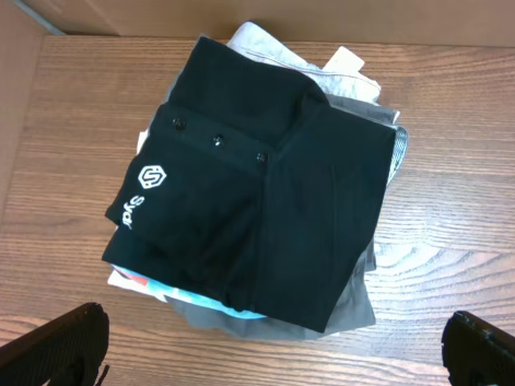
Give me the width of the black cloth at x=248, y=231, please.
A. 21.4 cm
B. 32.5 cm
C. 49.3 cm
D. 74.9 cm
A.

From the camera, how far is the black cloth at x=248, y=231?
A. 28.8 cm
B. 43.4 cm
A.

